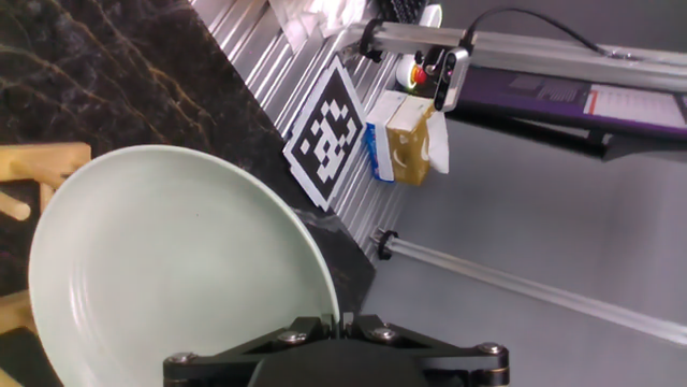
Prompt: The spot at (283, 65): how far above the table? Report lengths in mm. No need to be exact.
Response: 0 mm

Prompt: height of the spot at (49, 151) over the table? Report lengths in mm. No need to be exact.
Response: 18 mm

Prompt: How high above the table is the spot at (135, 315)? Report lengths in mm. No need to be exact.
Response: 204 mm

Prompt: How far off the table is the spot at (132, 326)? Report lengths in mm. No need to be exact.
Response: 204 mm

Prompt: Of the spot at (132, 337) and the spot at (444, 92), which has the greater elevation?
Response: the spot at (132, 337)

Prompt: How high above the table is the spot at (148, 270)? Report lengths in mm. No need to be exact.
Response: 207 mm

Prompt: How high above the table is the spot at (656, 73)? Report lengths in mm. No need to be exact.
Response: 394 mm

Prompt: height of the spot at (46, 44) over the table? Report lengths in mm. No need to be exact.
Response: 0 mm

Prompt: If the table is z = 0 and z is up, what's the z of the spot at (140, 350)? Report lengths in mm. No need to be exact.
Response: 209 mm

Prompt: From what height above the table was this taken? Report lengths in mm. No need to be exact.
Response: 365 mm

